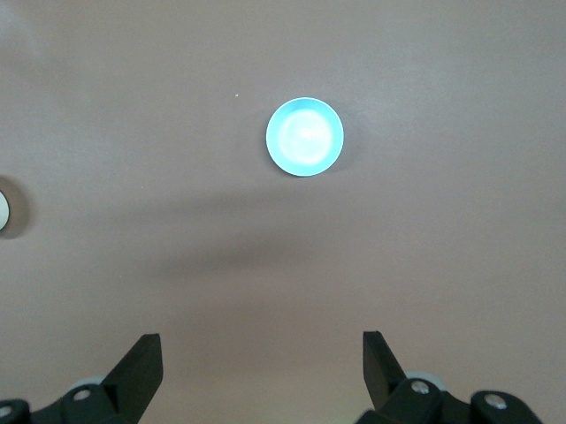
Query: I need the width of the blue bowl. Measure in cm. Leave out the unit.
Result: 12.6
